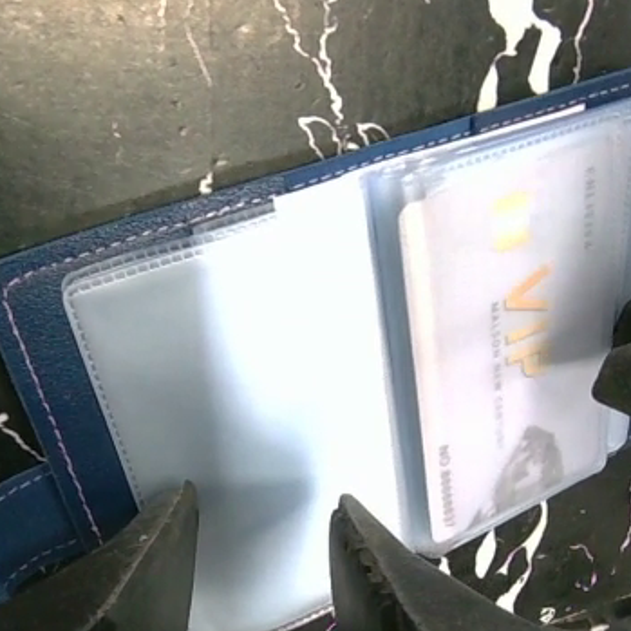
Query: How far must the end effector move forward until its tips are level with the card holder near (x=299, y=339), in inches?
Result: Roughly 1.0in ahead of the tips.
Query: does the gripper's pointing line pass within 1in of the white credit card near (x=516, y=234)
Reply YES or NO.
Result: NO
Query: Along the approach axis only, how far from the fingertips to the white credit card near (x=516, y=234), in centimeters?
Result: Estimated 4.4cm.
